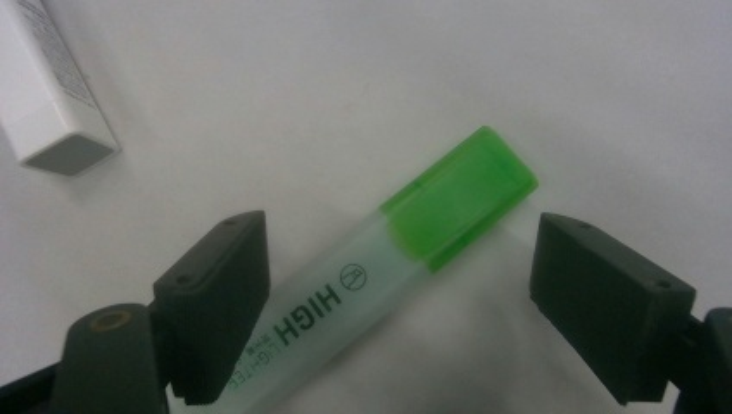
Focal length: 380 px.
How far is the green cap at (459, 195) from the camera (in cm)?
10.6
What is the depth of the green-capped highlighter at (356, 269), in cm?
10.1
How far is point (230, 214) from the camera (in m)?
0.120
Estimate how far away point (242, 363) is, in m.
0.097
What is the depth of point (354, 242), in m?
0.102
